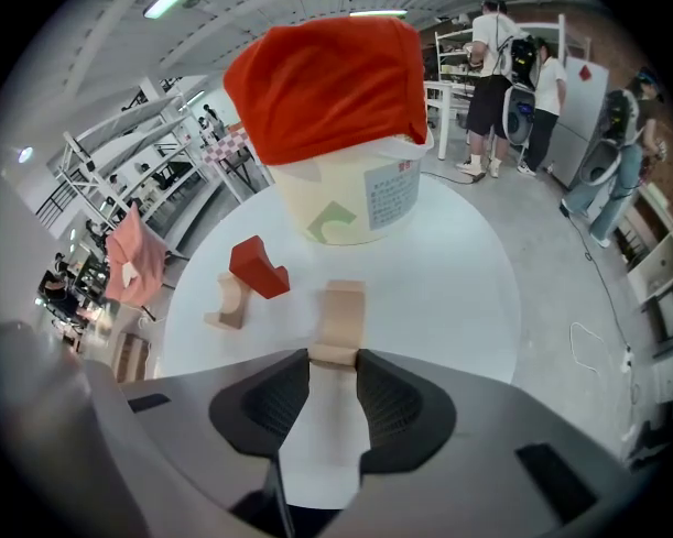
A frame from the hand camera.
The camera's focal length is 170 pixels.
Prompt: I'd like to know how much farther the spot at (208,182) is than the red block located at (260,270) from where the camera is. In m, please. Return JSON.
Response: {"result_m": 2.3}

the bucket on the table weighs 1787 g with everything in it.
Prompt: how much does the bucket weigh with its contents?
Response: it weighs 1787 g.

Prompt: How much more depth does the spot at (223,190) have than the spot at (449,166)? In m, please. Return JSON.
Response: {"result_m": 1.0}

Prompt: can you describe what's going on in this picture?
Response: a gripper is reaching over a round white table with a few toy blocks and a pale bucket that has a red-orange cloth draped over it. behind it is a big indoor room with white shelving, a chair with a pinkish cover and several people standing around on the right.

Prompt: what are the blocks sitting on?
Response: they're on a round white tabletop.

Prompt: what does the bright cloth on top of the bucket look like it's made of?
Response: it looks like some kind of soft fabric.

